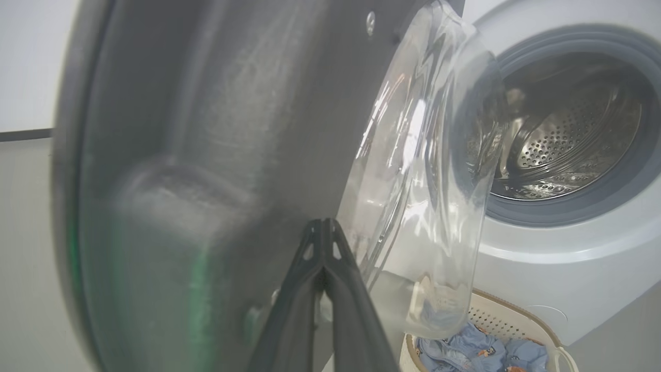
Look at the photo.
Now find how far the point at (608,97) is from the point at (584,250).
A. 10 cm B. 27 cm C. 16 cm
B
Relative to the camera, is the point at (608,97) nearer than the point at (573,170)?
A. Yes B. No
A
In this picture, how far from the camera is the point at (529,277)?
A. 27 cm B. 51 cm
B
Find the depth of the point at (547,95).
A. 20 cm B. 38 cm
B
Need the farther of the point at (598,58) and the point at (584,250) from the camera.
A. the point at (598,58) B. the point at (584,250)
B
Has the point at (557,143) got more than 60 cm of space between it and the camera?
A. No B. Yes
A
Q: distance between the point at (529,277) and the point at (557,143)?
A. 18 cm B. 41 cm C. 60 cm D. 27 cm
D
